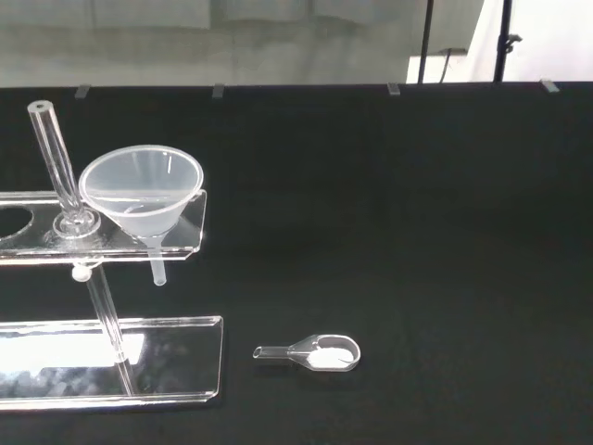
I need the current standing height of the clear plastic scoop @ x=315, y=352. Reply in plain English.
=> I'd say 18 mm.
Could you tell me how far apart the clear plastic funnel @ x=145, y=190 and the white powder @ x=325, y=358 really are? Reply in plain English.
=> Roughly 244 mm.
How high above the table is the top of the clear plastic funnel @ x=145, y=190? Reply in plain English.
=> It reaches 220 mm.
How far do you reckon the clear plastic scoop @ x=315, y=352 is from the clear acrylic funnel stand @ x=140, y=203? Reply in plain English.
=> Estimated: 233 mm.
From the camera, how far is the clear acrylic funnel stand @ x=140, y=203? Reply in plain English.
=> The camera is 457 mm from the clear acrylic funnel stand @ x=140, y=203.
